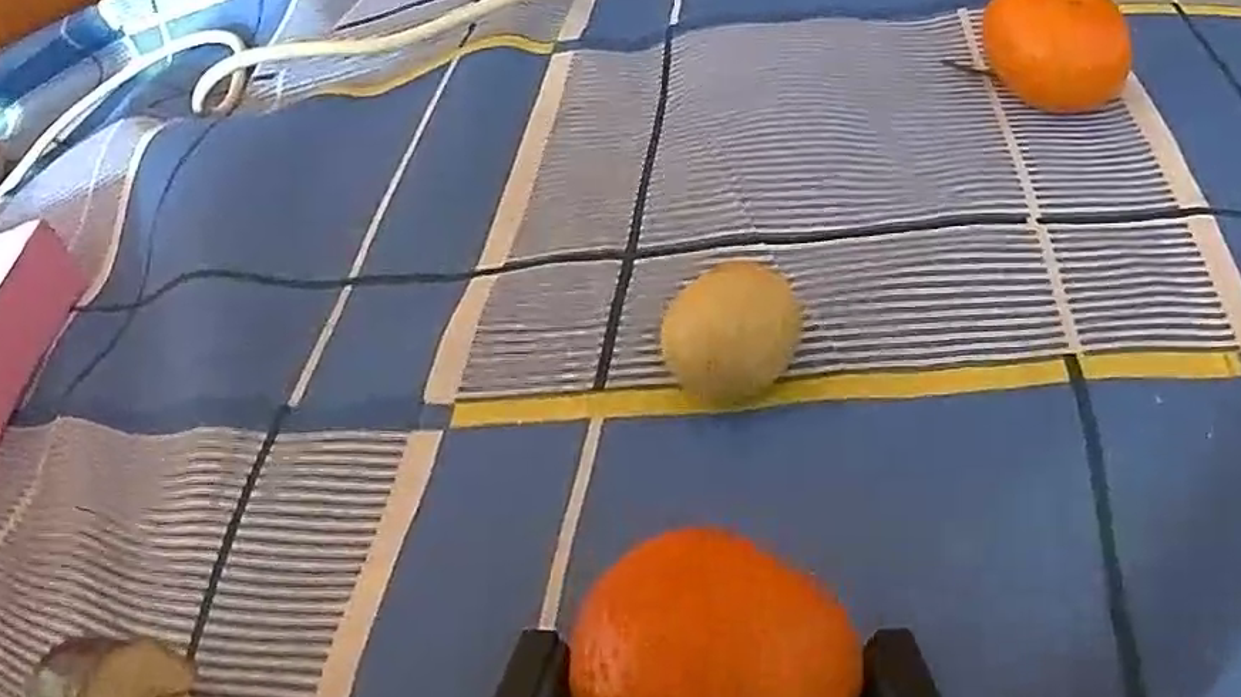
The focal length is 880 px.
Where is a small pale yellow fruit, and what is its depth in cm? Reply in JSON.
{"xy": [729, 333], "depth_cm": 15.9}
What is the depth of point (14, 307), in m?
0.218
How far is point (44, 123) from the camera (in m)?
0.409
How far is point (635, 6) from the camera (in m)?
0.287
